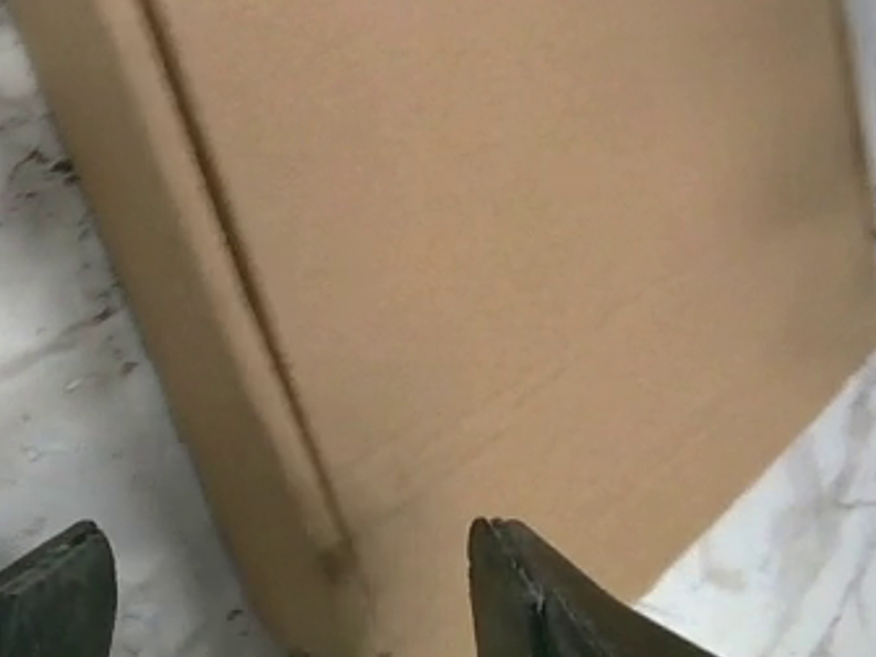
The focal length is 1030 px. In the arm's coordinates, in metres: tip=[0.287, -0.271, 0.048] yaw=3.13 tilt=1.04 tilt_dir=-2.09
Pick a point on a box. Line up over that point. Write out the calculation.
Box: pixel (444, 76)
Spot straight below the gripper: (173, 520)
Offset right in the image ~ 0.030 m
Offset up in the image ~ 0.073 m
Image right, in the arm's axes = (cos(yaw), sin(yaw)) = (cos(3.13), sin(3.13)) = (-1.000, 0.012)
Image up, in the arm's axes = (-sin(yaw), cos(yaw)) = (-0.012, -1.000)
Move = offset right * image right + offset up * image up = 0.030 * (-1.000, 0.012) + 0.073 * (-0.012, -1.000) = (-0.031, -0.073) m
Goal = tip + move = (0.287, -0.271) + (-0.031, -0.073) = (0.256, -0.344) m
Distance to move = sqrt((-0.031)**2 + (-0.073)**2) = 0.079 m
Lined up to begin with (within 0.02 m)? 0.079 >= 0.02, so no
